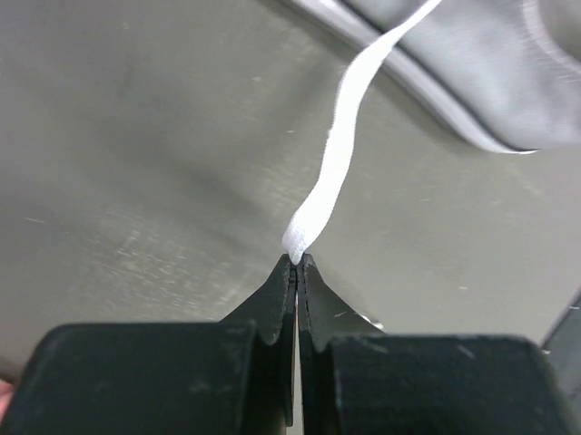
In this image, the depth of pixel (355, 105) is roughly seventeen centimetres.
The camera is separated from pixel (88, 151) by fifteen centimetres.
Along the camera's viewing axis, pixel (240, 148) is sixteen centimetres out.
